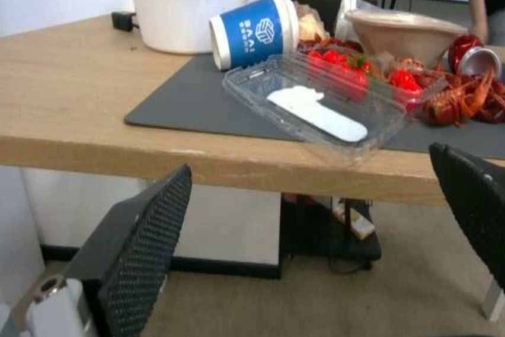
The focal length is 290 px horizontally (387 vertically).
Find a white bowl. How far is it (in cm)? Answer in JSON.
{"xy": [403, 35], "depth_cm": 40.8}
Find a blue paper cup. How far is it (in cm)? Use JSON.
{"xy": [258, 30], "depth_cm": 39.7}
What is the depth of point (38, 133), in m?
0.232
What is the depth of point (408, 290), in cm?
111.7
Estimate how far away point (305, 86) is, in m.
0.345
